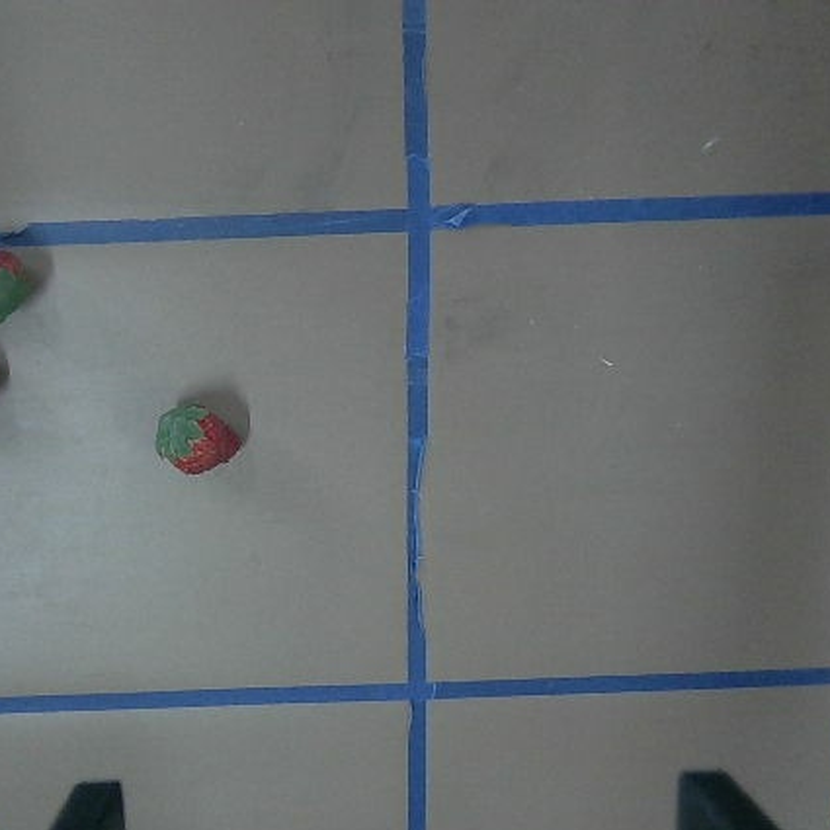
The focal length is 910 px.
Measured side to side, is the strawberry at (196, 440) larger than 7.1 cm? Return JSON.
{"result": false}
